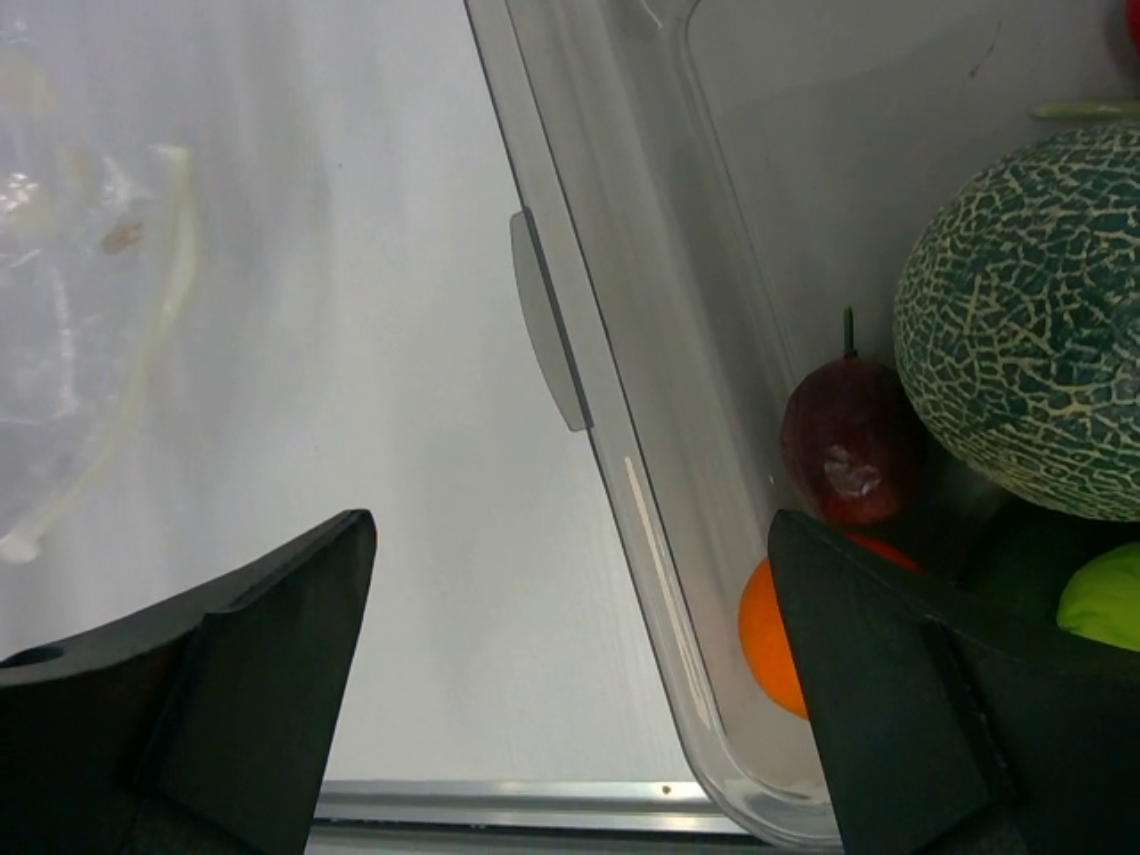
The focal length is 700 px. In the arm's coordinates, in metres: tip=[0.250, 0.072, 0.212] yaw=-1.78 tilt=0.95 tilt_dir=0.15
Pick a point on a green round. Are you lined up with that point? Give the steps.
Green round: pixel (1019, 293)
Where the gripper would land if it went straight down: (760, 473)
Gap right in the image ~ 0.091 m
Gap up in the image ~ 0.056 m
Image right, in the arm's axes = (cos(yaw), sin(yaw)) = (cos(-1.78), sin(-1.78)) = (-0.208, -0.978)
Image up, in the arm's axes = (-sin(yaw), cos(yaw)) = (0.978, -0.208)
Move = gap right * image right + gap up * image up = 0.091 * (-0.208, -0.978) + 0.056 * (0.978, -0.208) = (0.036, -0.101) m
Goal = tip + move = (0.250, 0.072) + (0.036, -0.101) = (0.286, -0.029) m
Distance to move = sqrt(0.036**2 + (-0.101)**2) = 0.107 m
Lined up (within 0.02 m)? 0.107 >= 0.02, so no
